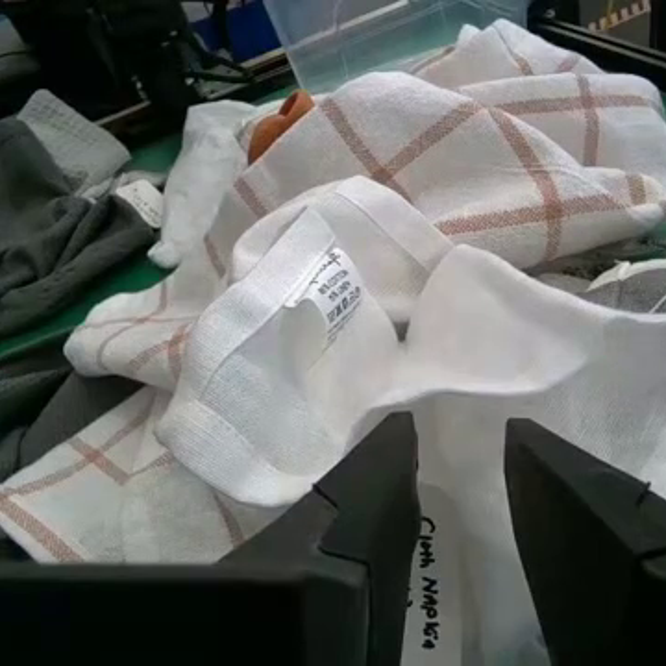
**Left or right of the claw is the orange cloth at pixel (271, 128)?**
Left.

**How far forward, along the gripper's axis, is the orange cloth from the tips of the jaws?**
7.9 inches.

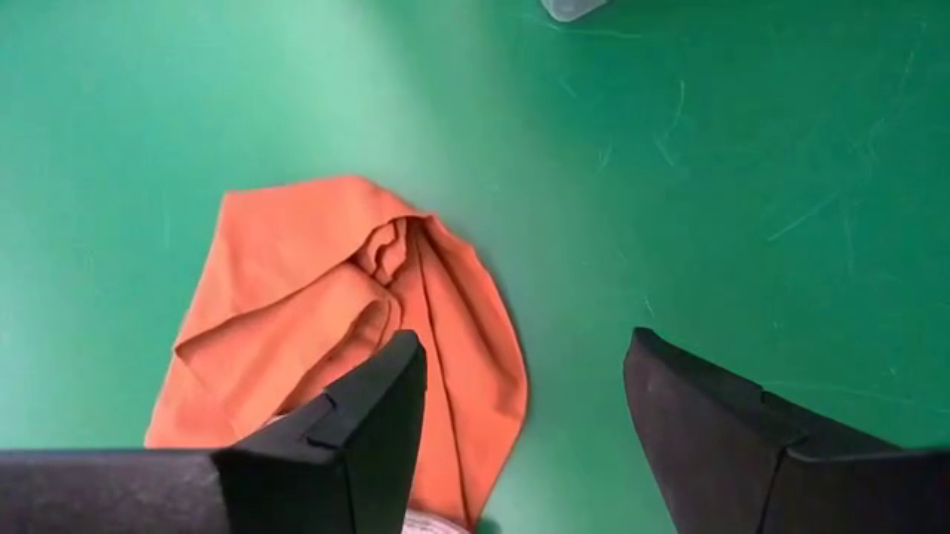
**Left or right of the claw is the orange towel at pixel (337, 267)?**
Left.

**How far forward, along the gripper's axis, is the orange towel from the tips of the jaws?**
5.4 inches.

